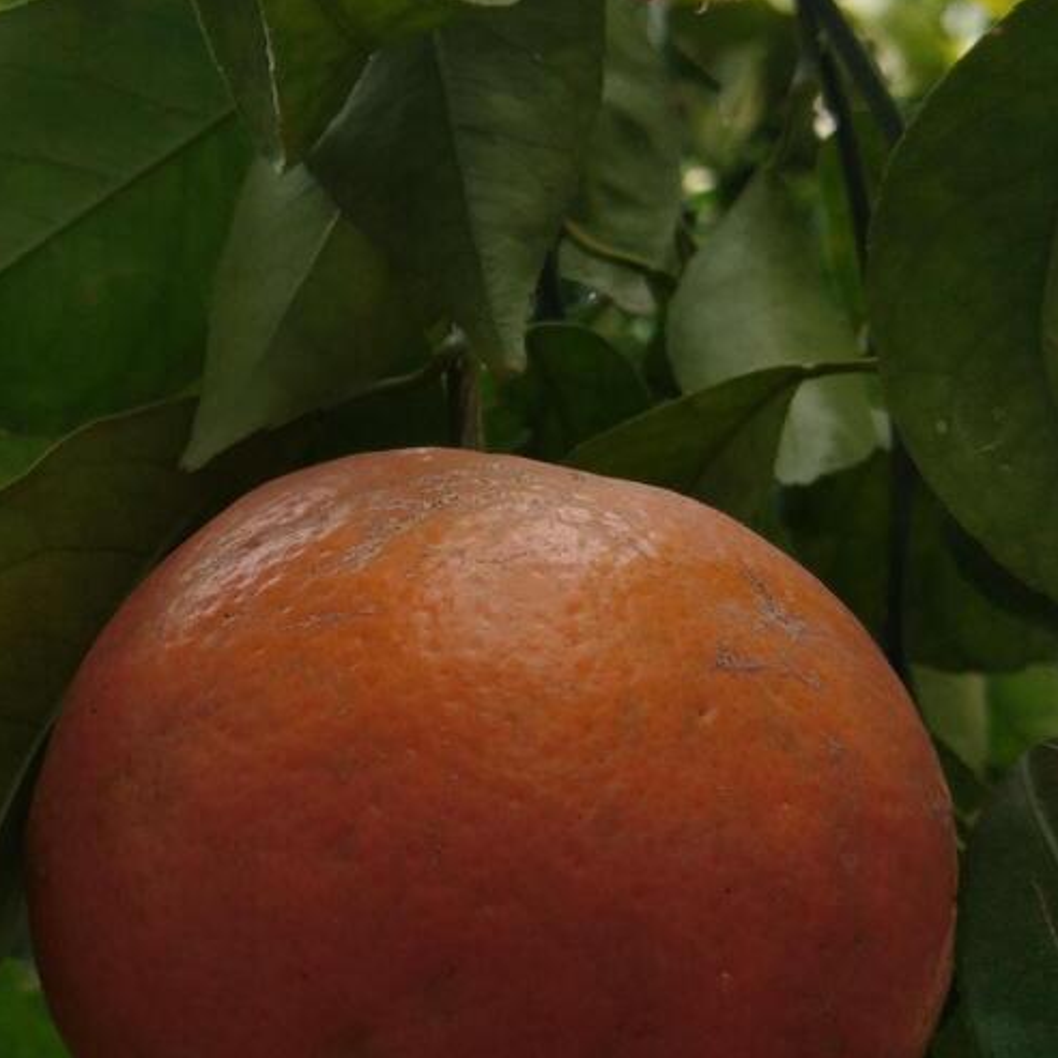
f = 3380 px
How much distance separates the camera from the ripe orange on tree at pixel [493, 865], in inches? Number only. 9.6
